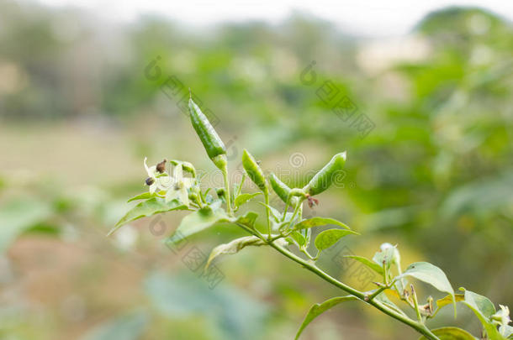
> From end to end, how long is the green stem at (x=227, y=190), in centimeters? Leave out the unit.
2.0
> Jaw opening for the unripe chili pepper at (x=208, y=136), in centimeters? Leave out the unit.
0.7
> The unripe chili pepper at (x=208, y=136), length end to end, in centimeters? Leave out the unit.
3.0
